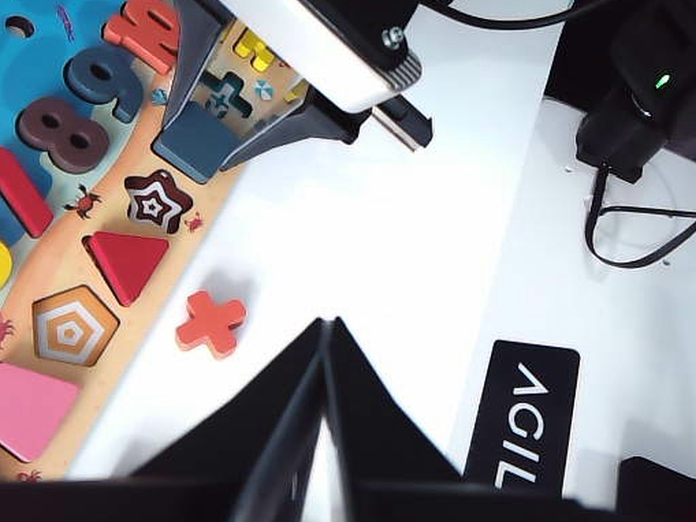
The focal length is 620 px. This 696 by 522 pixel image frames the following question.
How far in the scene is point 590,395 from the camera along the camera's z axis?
0.475 metres

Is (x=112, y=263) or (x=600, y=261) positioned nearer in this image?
(x=112, y=263)

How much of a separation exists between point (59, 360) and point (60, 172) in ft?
0.331

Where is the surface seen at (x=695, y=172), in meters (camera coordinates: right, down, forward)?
(0.357, -0.091, 0.631)

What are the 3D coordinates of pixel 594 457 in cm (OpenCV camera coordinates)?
(17.8, 14.2, 45.2)

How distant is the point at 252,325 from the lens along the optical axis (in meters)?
0.362

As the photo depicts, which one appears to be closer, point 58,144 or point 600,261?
point 58,144

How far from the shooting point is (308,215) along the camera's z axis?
16.07 inches

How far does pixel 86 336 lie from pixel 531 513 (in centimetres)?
30.6

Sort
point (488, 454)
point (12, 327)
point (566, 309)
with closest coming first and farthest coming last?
point (12, 327), point (488, 454), point (566, 309)

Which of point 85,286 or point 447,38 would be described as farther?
point 447,38

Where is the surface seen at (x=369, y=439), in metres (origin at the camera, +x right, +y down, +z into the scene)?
(0.003, 0.022, 0.076)

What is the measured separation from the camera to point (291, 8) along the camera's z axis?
0.193 meters

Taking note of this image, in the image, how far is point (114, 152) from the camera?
35.8 cm

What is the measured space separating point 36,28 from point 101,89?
49 mm

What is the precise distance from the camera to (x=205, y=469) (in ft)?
0.233

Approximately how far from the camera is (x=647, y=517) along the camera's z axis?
1.403 ft

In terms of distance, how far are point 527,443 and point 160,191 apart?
0.301 metres

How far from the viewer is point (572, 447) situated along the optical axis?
451 mm

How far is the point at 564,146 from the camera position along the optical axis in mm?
595

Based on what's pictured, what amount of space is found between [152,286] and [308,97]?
0.471 ft

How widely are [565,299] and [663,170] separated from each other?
216mm

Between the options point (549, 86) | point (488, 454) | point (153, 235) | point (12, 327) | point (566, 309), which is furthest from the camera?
point (549, 86)
